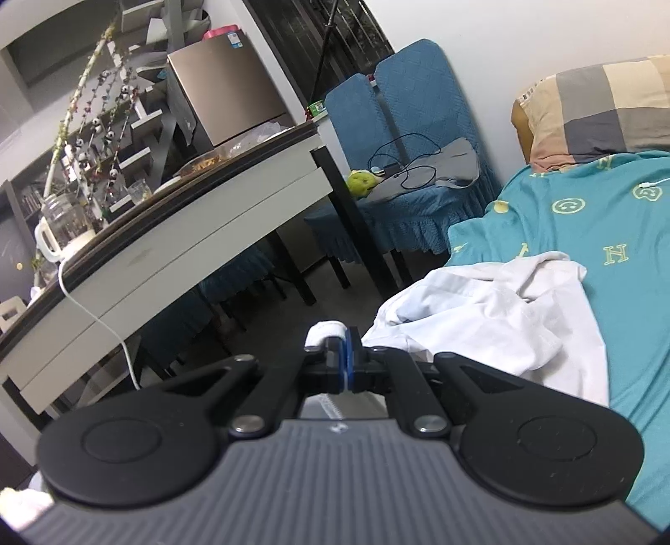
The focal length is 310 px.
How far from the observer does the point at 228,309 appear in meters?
1.788

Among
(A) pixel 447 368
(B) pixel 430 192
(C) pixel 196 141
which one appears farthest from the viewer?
(C) pixel 196 141

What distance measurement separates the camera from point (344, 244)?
1.346 m

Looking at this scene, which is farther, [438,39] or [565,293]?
[438,39]

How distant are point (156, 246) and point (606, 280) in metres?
0.805

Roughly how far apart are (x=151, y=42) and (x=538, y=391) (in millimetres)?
2690

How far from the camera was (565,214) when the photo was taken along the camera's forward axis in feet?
1.599

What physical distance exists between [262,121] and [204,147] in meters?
0.414

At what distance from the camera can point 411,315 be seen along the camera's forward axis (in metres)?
0.373

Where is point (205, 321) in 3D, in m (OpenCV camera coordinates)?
(-0.756, 0.332, 1.599)

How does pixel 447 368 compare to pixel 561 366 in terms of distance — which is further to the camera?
pixel 561 366

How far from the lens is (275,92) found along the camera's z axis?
73.10 inches

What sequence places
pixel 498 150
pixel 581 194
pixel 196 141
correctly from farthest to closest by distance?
pixel 196 141 → pixel 498 150 → pixel 581 194

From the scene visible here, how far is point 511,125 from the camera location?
981 millimetres

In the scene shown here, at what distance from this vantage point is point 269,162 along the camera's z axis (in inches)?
28.49

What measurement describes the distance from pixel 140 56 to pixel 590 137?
2.617 m

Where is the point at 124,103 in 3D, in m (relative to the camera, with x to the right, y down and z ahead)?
(-1.495, -1.092, 1.556)

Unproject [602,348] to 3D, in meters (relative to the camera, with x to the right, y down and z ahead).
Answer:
(0.273, 0.090, 0.230)

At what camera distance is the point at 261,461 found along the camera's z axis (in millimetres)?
45

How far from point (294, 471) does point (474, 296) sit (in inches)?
12.95

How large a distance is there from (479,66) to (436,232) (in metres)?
0.673

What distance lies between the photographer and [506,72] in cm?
85.9

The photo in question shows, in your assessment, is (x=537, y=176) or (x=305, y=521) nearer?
(x=305, y=521)
